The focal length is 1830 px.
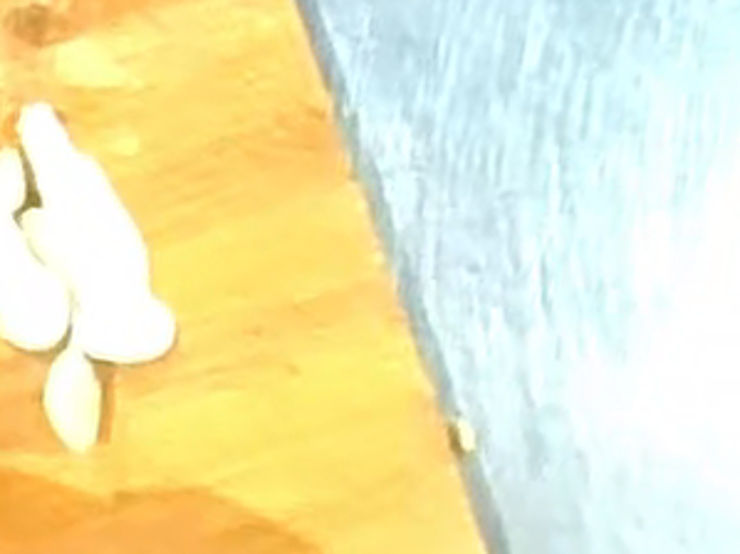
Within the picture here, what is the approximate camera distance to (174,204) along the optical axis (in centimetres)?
50.0

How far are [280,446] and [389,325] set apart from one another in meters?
0.04

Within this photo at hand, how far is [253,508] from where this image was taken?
1.652 feet

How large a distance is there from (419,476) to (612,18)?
0.14 m

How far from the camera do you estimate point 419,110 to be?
1.728 feet

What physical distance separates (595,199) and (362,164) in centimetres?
6.8

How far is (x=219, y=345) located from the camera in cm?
50.3

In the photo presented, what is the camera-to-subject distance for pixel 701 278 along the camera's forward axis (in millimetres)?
540

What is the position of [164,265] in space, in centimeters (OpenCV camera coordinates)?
(-5.6, -0.3, 49.9)

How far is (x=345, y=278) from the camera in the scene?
1.656ft

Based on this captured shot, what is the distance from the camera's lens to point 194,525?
0.50m

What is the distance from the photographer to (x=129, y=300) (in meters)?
0.49

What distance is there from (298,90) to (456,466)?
0.11 m

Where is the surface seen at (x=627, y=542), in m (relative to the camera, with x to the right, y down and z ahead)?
(0.071, 0.074, 0.530)

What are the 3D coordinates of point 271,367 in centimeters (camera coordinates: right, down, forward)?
(-2.7, 2.5, 50.4)

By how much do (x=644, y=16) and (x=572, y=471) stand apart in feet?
0.43

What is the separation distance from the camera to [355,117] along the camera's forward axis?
52.4 cm
